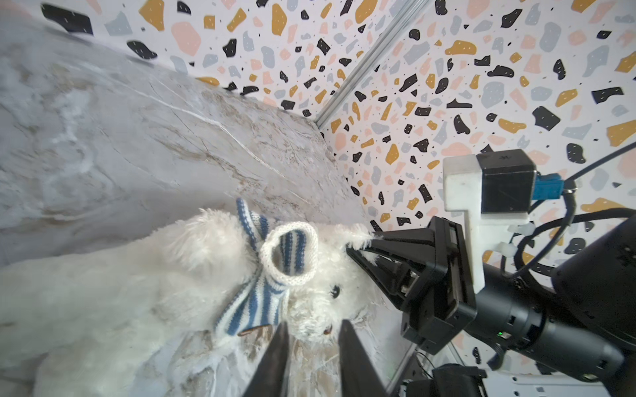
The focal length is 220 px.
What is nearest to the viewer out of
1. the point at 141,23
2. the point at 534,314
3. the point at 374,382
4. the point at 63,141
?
the point at 374,382

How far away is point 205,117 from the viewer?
470mm

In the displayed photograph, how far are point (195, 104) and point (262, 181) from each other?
205 mm

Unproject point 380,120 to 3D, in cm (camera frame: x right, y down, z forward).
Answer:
(22.7, -28.0, 76.1)

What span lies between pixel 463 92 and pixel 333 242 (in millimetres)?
672

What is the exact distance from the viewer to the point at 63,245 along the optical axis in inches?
9.22

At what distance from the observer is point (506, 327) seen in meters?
0.171

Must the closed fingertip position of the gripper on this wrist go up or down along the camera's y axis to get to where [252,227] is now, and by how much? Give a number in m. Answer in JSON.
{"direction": "up", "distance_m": 0.035}

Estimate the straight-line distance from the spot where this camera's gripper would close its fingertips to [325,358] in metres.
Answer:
0.328

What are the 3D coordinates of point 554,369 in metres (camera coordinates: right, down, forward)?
(0.185, 0.115, 0.171)

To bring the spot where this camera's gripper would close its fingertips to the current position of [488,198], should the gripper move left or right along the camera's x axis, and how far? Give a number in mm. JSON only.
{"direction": "right", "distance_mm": 111}

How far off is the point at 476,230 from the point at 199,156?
42.2cm

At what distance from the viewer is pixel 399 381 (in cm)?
44.2

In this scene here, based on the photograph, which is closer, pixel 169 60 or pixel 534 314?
pixel 534 314

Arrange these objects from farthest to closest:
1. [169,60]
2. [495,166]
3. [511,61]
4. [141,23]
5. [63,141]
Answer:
[511,61] > [169,60] > [141,23] > [63,141] > [495,166]

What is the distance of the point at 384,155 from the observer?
76.3cm

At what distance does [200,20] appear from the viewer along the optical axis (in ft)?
1.503

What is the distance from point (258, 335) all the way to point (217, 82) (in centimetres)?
56.6

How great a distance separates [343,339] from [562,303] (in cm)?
18.9

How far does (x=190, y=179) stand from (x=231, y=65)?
0.347m

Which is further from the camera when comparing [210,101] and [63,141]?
[210,101]

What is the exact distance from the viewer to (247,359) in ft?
0.965

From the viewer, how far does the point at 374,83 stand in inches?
30.03

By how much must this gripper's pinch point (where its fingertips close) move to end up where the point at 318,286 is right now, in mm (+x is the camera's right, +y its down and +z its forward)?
(5, 17, 116)

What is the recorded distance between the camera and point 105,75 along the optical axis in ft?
1.203

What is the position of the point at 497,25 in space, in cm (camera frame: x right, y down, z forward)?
(47.3, -44.4, 57.8)
